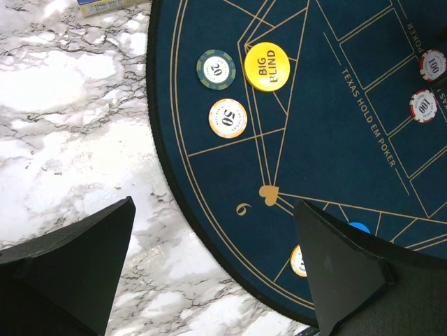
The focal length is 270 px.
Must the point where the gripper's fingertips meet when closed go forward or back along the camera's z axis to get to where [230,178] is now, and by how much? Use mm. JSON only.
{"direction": "forward", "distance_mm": 137}

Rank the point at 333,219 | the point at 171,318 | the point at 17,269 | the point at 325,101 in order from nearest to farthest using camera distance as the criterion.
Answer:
the point at 17,269
the point at 333,219
the point at 171,318
the point at 325,101

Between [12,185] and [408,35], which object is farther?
[408,35]

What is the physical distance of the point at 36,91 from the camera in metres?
0.245

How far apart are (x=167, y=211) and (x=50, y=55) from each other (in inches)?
7.06

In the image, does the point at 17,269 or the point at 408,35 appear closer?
the point at 17,269

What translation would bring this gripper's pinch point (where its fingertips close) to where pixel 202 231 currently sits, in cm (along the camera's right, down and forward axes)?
(-1.8, 4.4, 13.5)

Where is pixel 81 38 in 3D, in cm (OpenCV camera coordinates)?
(-13.4, -12.2, 25.1)

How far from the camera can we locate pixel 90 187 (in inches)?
10.22

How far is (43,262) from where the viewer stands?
7.5cm

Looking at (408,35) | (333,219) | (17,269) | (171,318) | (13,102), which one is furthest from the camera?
(408,35)

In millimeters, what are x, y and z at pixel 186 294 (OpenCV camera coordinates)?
(-42, 129, 287)

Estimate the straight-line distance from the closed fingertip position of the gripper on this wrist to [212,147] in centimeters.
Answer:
13.8

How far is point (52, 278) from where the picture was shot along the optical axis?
79 millimetres

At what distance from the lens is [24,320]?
6.9 centimetres

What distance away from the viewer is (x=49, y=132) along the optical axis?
24.9 centimetres

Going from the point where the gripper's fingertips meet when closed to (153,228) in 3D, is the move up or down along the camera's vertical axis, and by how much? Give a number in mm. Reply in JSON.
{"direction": "down", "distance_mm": 39}

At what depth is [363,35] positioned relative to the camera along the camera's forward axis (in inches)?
12.41

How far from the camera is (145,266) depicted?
276 millimetres

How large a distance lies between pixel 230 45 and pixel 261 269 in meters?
0.239

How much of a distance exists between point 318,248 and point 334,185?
0.726 ft

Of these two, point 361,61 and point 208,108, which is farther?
point 361,61

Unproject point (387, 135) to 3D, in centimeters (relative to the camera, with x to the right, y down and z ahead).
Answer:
(19.7, -4.4, 33.0)

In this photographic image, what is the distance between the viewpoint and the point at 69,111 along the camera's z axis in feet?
0.826

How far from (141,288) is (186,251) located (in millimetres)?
57

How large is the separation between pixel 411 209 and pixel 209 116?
28.1 centimetres

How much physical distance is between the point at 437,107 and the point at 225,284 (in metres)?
0.342
